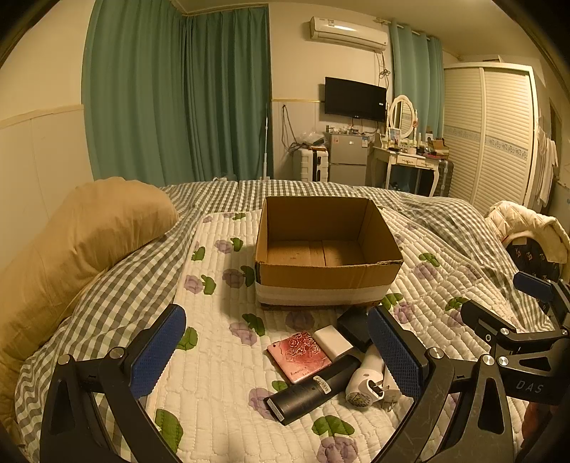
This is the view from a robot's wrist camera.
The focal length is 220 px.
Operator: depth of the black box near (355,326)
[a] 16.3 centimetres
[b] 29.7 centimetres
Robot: b
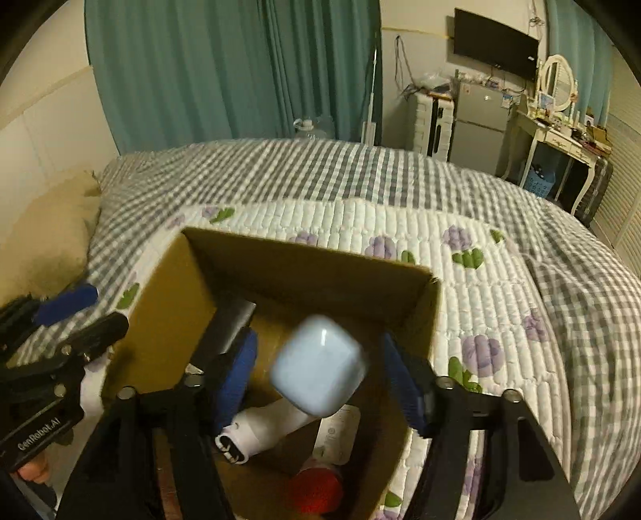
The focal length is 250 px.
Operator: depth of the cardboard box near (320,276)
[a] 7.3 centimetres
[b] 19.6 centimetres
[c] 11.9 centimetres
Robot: b
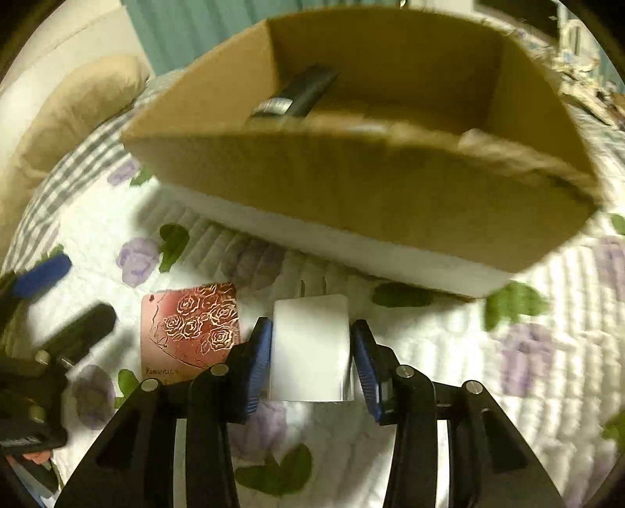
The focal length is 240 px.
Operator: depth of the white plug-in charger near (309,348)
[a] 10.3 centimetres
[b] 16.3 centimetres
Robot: a
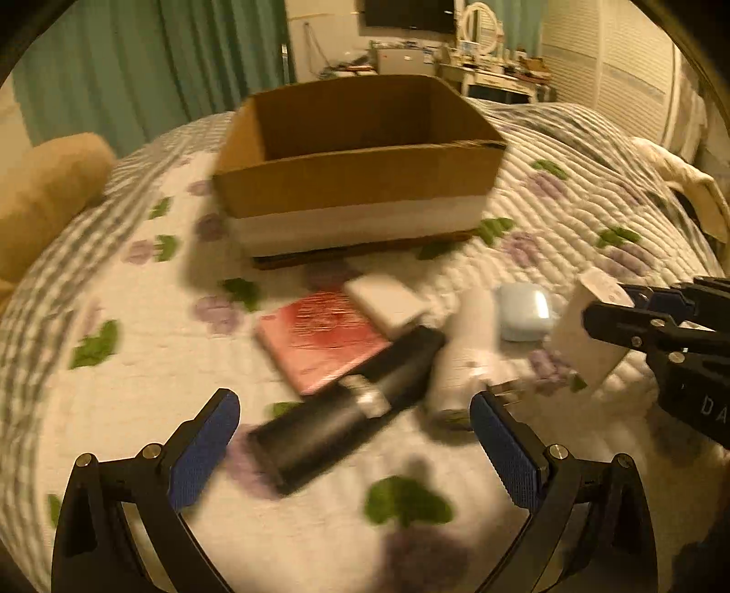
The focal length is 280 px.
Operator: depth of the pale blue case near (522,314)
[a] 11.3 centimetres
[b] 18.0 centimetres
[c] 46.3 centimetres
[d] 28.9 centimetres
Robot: b
